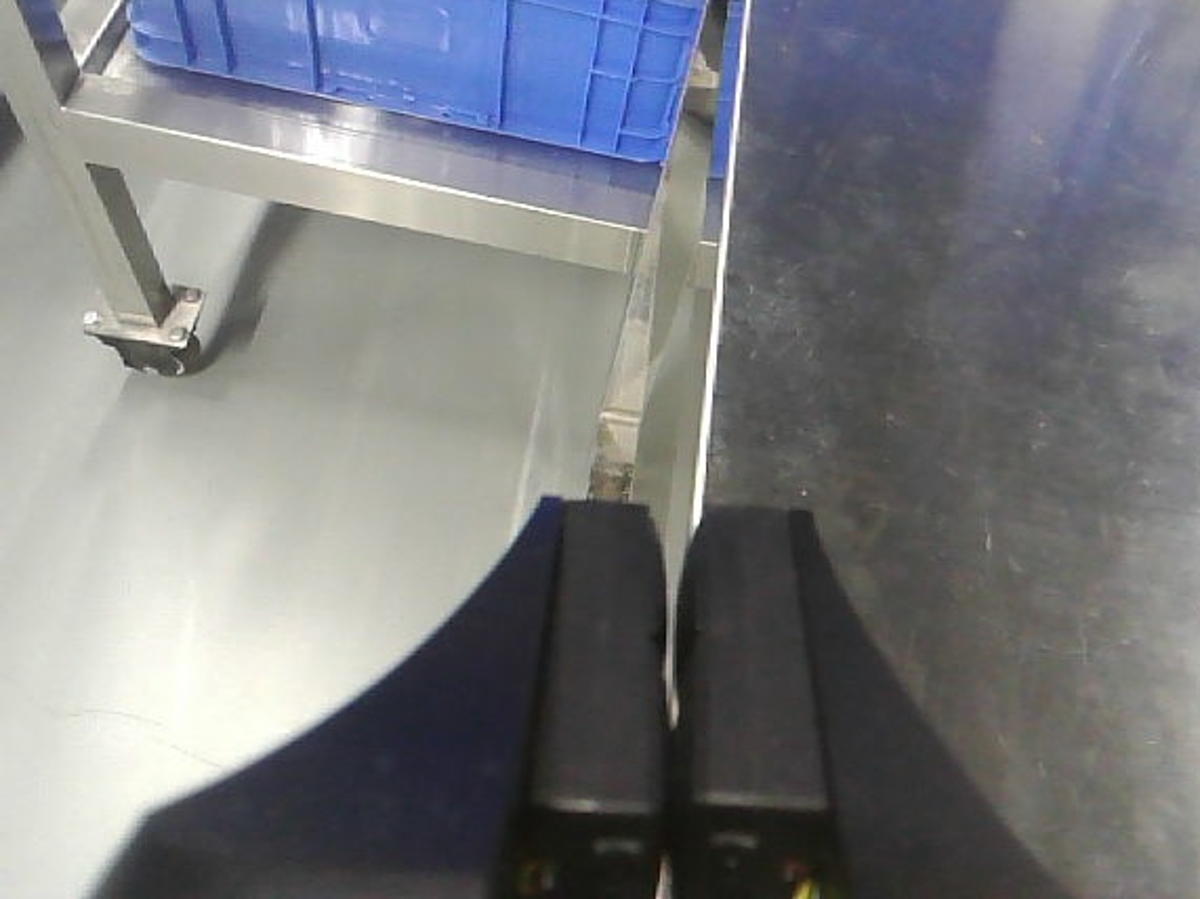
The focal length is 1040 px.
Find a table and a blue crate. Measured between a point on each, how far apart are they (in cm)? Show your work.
Table: pixel (1009, 311), depth ≈ 28.5 cm
Blue crate: pixel (402, 15), depth ≈ 73.3 cm
Offset across the image ≈ 34.9 cm
Depth offset = 73.3 - 28.5 = 44.8 cm
Total distance = √(offset across the image² + depth offset²) = √(34.9² + 44.8²) = 56.8 cm
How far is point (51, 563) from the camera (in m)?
0.98
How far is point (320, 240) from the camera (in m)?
1.23
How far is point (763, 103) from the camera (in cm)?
31.3
